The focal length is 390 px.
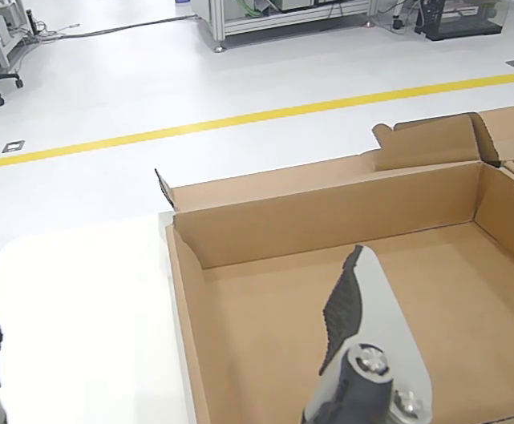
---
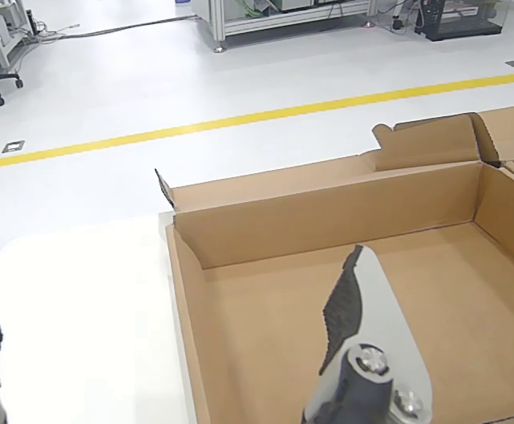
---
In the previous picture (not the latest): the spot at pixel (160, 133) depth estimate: 2.07 metres
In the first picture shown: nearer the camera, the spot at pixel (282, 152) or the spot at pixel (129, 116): the spot at pixel (282, 152)
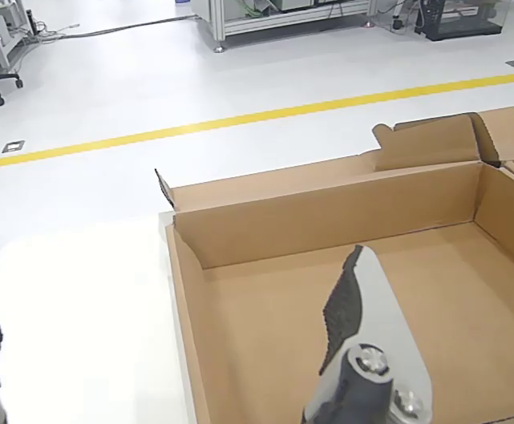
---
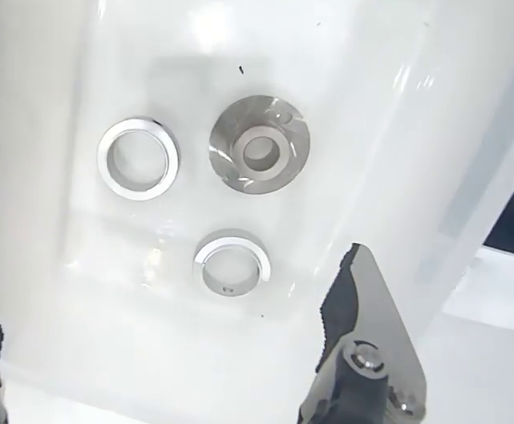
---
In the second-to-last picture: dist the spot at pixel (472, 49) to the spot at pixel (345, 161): 2.58 metres
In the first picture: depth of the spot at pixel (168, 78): 2.64 metres
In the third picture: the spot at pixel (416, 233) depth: 0.45 metres
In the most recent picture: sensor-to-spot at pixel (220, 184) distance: 0.24 metres
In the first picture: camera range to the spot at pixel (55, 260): 0.41 metres
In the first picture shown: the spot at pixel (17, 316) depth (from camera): 0.35 metres
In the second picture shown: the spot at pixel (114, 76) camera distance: 2.72 metres
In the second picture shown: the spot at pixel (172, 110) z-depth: 2.26 metres
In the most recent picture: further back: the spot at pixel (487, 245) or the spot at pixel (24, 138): the spot at pixel (487, 245)
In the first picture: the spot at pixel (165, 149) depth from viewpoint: 1.93 metres
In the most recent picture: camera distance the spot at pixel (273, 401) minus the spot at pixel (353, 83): 0.08 metres
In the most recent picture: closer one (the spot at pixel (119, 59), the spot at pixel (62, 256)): the spot at pixel (119, 59)
